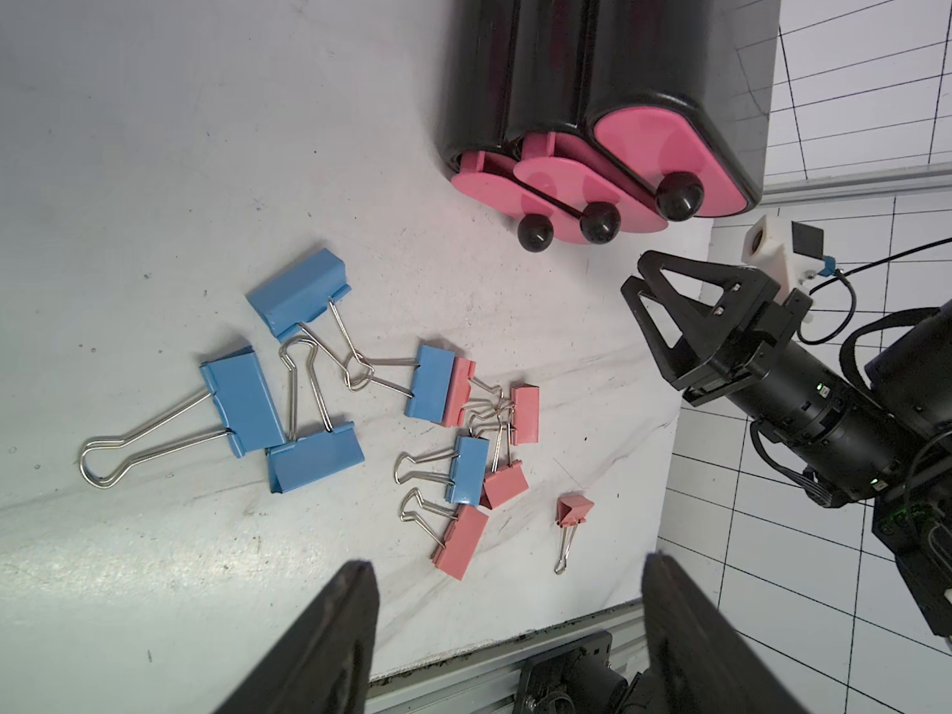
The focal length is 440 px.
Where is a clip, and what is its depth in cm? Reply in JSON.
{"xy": [314, 456], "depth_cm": 26.0}
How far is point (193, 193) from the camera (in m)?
0.21
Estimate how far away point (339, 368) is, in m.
0.28
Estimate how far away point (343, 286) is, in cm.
26.9
